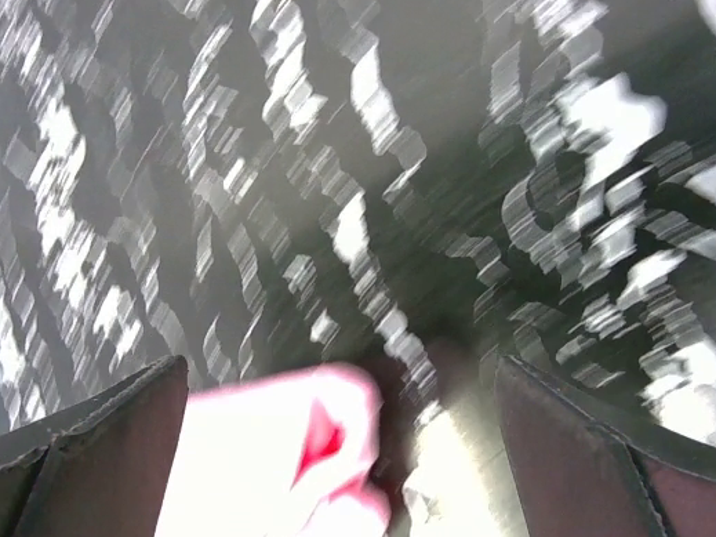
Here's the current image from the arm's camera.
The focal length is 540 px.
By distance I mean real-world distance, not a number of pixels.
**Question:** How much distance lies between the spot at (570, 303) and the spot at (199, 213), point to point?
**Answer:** In the real scene, the spot at (570, 303) and the spot at (199, 213) are separated by 0.215 m, point to point.

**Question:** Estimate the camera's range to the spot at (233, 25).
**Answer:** The depth of the spot at (233, 25) is 0.316 m.

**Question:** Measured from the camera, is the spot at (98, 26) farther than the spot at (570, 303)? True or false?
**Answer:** true

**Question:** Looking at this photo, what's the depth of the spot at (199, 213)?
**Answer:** From the viewpoint of this photo, the spot at (199, 213) is 0.326 m away.

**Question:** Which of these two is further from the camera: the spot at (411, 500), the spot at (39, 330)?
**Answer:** As for the spot at (411, 500) and the spot at (39, 330), the farther away is the spot at (39, 330).

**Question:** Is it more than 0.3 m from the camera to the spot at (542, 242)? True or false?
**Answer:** false

